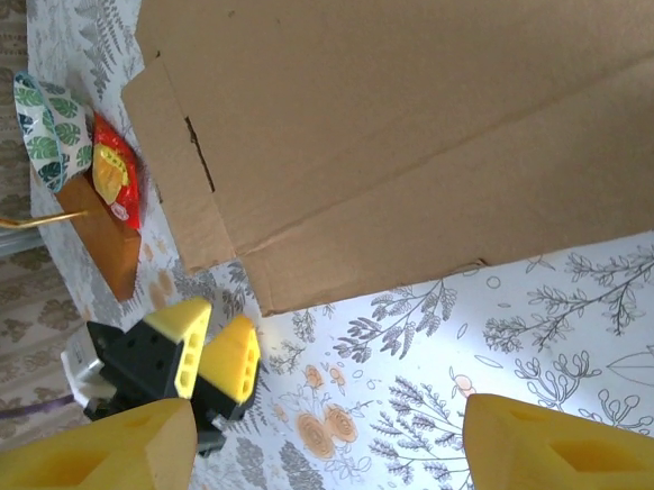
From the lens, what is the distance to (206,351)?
345 millimetres

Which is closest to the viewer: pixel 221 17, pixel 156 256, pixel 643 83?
pixel 643 83

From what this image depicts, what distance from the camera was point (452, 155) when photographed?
18.5 centimetres

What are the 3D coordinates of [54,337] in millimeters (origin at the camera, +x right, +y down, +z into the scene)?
(-509, 173, 808)

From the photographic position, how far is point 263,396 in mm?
381

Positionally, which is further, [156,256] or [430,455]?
[156,256]

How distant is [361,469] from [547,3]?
0.296 meters

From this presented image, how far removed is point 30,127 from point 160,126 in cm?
26.3

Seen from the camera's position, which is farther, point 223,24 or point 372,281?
point 223,24

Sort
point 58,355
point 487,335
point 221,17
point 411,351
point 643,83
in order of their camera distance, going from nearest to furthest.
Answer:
point 643,83
point 487,335
point 411,351
point 221,17
point 58,355

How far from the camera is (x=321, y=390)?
318 millimetres

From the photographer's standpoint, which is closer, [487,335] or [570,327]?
[570,327]

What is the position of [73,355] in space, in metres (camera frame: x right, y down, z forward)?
(-0.186, 0.081, 0.318)

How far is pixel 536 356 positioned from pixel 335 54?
0.557ft

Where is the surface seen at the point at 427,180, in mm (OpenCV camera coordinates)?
(45, -29, 199)

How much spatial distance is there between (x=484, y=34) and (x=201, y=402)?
0.992 feet

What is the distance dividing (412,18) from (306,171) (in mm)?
95

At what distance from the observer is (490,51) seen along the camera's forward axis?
165 millimetres

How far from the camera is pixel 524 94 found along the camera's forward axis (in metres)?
0.159

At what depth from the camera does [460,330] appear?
219 mm

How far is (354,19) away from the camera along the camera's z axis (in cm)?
20.3

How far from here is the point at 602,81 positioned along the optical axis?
14.3 cm

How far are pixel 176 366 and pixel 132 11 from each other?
0.289 m
